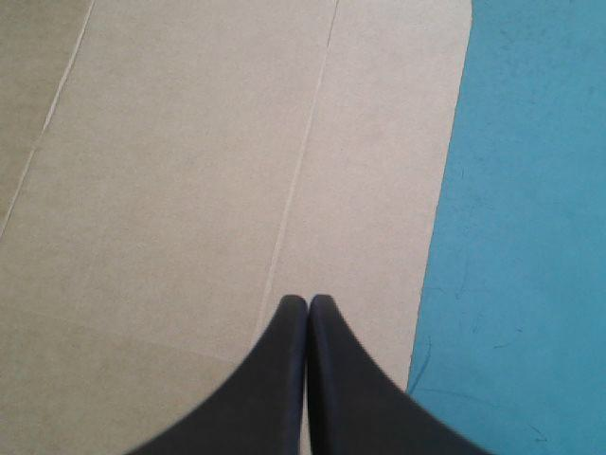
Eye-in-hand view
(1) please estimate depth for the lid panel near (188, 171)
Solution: About 0.332 metres
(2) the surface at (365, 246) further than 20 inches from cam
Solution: No
